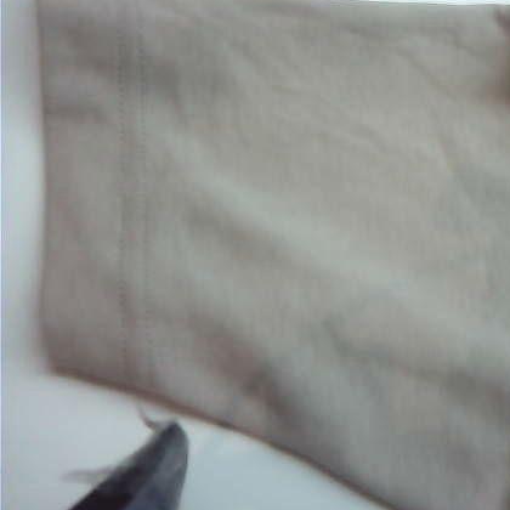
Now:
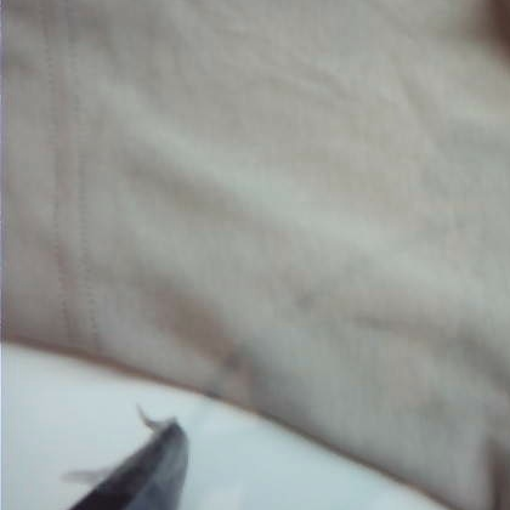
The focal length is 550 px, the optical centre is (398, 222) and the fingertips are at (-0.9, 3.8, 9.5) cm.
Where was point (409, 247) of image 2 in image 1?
[440, 294]
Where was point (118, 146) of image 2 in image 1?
[180, 193]
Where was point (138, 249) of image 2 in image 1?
[195, 292]
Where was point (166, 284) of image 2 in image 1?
[219, 327]
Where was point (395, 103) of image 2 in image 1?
[432, 159]
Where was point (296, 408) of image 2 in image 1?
[307, 437]
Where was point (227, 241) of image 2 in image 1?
[275, 287]
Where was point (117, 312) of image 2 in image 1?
[172, 352]
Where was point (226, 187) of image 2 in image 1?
[276, 235]
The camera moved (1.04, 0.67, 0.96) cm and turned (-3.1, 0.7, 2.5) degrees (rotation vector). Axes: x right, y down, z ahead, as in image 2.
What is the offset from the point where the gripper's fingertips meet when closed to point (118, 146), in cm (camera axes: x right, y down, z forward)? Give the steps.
In image 1: (180, 193)
Lens distortion: small
Corrected for the turn = (180, 193) rotated by (3.1, -0.7, -2.5) degrees = (170, 173)
Shift in x = 170 - 118 = 52 px
Pixels from centre = 170 - 398 = -228 px
Depth = (focal length * move right - pixels from centre * move ahead) / shift = (550 * 1.04 - (-228) * 0.96) / 52 = (572 - (-218.88)) / 52 = 790.88 / 52 = 15.2 cm
Right of the camera = (x - centre x) * depth / focal length = (118 - 398) * 15.2 / 550 = -7.7 cm
Down from the camera = (y - centre y) * depth / focal length = (146 - 222) * 15.2 / 550 = -2.1 cm
From the fingertips = (right, down, depth) - fingertips = (-7.7, -2.1, 15.2) - (-0.9, 3.8, 9.5) = (-6.8, -5.9, 5.7) cm
Between the fingers? no
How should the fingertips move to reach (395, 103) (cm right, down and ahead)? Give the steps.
In image 1: (432, 159)
Lens distortion: small
Corrected for the turn = (432, 159) rotated by (3.1, -0.7, -2.5) degrees = (422, 127)
Shift in x = 422 - 395 = 27 px
Pixels from centre = 422 - 398 = 24 px
Depth = (focal length * move right - pixels from centre * move ahead) / shift = (550 * 1.04 - 24 * 0.96) / 27 = (572 - 23.04) / 27 = 548.96 / 27 = 20.3 cm
Right of the camera = (x - centre x) * depth / focal length = (395 - 398) * 20.3 / 550 = -0.1 cm
Down from the camera = (y - centre y) * depth / focal length = (103 - 222) * 20.3 / 550 = -4.4 cm
From the fingertips = (right, down, depth) - fingertips = (-0.1, -4.4, 20.3) - (-0.9, 3.8, 9.5) = (0.8, -8.2, 10.8) cm
Between the fingers? no
